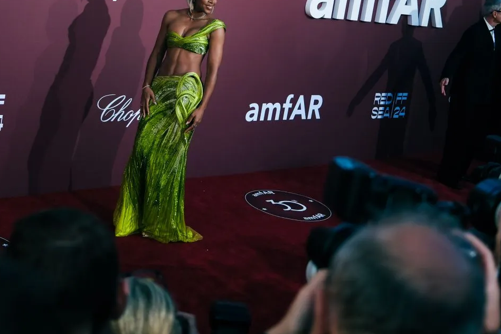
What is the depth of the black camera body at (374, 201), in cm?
139.6
